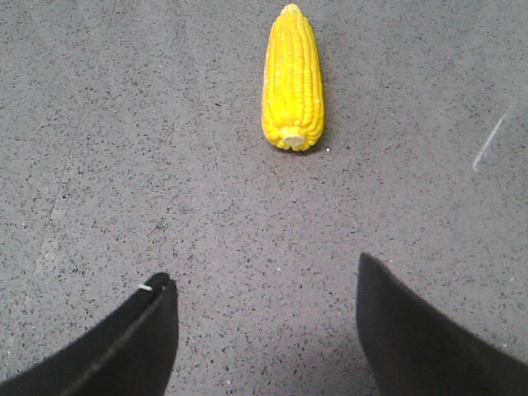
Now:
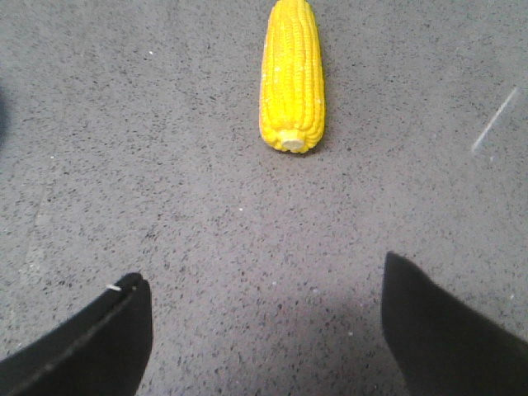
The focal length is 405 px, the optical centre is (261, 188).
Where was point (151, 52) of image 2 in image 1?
[160, 65]
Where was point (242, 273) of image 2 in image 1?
[248, 260]
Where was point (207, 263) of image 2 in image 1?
[214, 252]
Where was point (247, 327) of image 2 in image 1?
[254, 310]
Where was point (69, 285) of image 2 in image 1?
[82, 272]
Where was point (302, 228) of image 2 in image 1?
[305, 219]
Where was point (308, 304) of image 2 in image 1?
[311, 288]
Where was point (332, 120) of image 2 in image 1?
[332, 122]
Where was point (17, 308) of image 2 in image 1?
[32, 294]
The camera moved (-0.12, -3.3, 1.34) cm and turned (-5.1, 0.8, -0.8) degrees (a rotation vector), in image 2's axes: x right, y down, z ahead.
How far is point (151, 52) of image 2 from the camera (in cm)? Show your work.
Match in image 1: (160, 65)
Lens distortion: small
Without the rotation = (160, 65) rotated by (5.1, -0.8, 0.8) degrees = (153, 22)
Shift in y = 22 - 52 = -30 px
Pixels from centre = 22 - 188 = -166 px
Depth = (focal length · move down - pixels from centre · move ahead) / shift = (405 · (-3.3) - (-166) · 1.34) / (-30) = (-1336.5 - (-222.44)) / (-30) = -1114.06 / (-30) = 37.1 cm
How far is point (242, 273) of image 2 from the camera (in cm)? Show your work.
Match in image 1: (248, 260)
Lens distortion: small
Without the rotation = (248, 260) rotated by (5.1, -0.8, 0.8) degrees = (242, 223)
Shift in y = 223 - 273 = -50 px
Pixels from centre = 223 - 188 = 35 px
Depth = (focal length · move down - pixels from centre · move ahead) / shift = (405 · (-3.3) - 35 · 1.34) / (-50) = (-1336.5 - 46.9) / (-50) = -1383.4 / (-50) = 27.7 cm
